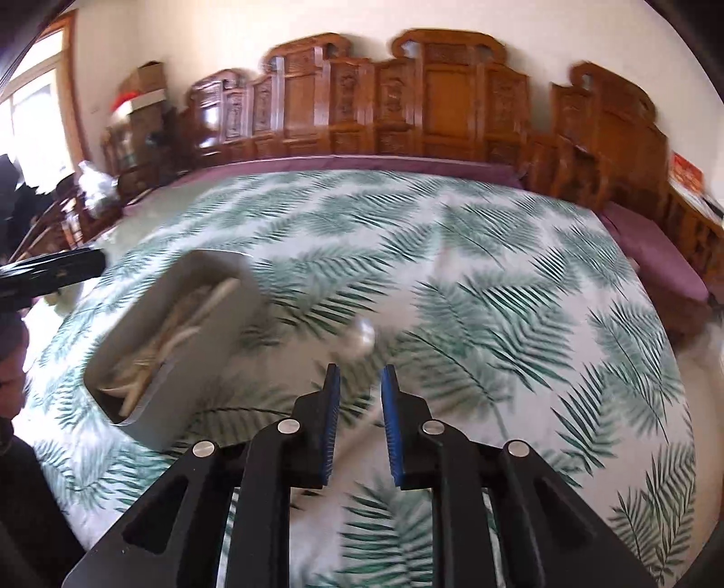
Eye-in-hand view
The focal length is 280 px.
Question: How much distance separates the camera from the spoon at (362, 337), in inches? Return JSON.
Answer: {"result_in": 9.8}

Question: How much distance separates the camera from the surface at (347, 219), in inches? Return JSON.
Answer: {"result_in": 16.3}

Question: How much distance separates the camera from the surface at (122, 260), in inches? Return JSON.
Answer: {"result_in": 16.7}

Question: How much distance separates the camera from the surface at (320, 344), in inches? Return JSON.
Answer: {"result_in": 9.7}

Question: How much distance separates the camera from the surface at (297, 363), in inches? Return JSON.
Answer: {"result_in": 9.2}

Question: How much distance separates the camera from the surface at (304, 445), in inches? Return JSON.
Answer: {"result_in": 2.8}

